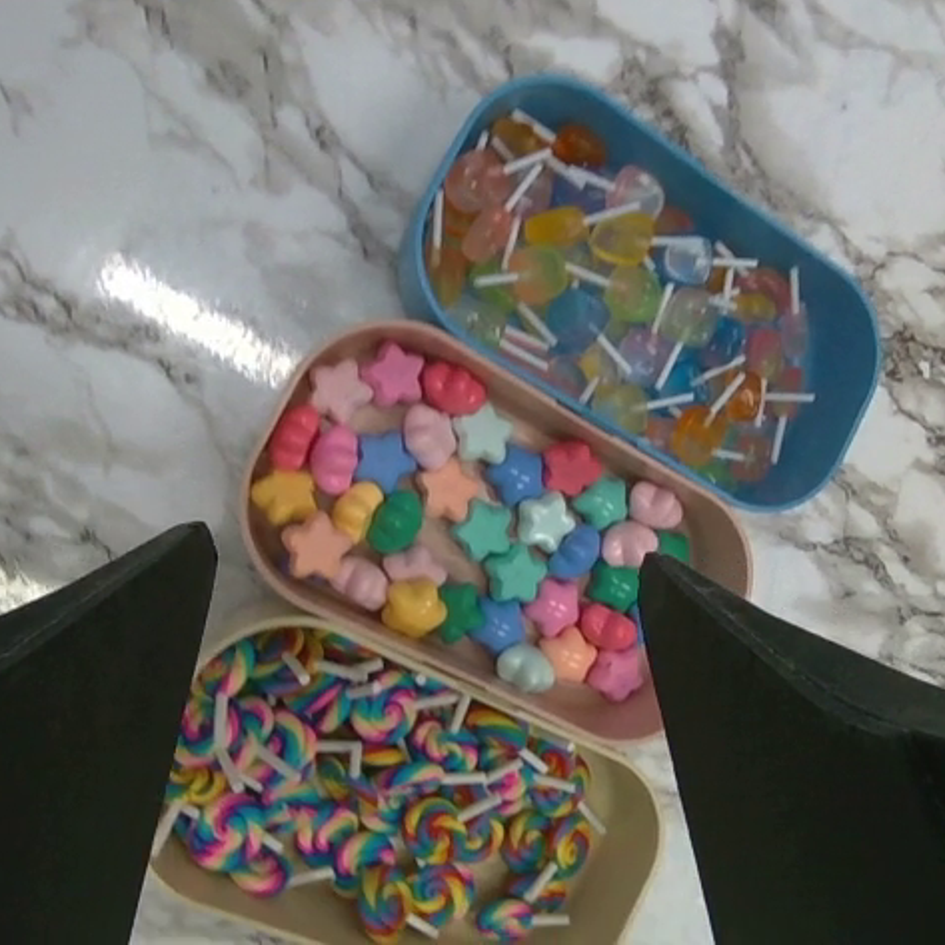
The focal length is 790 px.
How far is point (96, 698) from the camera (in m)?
0.10
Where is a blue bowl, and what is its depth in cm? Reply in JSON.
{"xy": [842, 370], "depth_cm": 31.6}
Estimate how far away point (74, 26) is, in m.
0.27
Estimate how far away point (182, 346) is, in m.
0.28
